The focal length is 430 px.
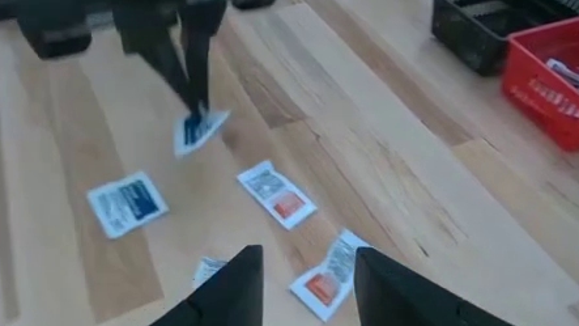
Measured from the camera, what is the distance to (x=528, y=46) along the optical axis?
0.409 meters

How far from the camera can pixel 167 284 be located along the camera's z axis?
0.926 ft

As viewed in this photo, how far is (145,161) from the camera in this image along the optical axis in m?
0.354

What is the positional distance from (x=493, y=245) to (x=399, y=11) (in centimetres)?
32.1

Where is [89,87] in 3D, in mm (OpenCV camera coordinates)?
(-197, -74, 413)

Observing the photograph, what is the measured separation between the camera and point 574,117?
0.355m

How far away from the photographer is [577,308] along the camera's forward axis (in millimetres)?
285

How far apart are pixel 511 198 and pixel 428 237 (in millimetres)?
84

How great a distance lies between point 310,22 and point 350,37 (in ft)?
0.172

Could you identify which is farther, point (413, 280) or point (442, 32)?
point (442, 32)

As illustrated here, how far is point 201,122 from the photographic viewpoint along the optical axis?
0.992ft

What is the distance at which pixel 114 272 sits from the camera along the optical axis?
28.5 centimetres

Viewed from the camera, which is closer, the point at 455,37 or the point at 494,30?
the point at 455,37

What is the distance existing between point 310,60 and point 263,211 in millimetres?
197

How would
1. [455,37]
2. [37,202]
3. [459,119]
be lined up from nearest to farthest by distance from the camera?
[37,202] → [459,119] → [455,37]

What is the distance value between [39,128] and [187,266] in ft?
0.665

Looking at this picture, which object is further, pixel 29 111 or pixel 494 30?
pixel 494 30

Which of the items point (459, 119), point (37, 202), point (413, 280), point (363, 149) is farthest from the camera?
point (459, 119)

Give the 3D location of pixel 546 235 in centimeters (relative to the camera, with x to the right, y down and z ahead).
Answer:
(19.3, 5.4, 32.3)

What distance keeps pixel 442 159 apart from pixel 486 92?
0.110 m

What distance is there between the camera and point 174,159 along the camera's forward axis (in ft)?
1.172

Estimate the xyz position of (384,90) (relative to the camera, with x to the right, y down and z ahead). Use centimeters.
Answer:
(9.3, -7.0, 42.7)

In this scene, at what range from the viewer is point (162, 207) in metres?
0.324
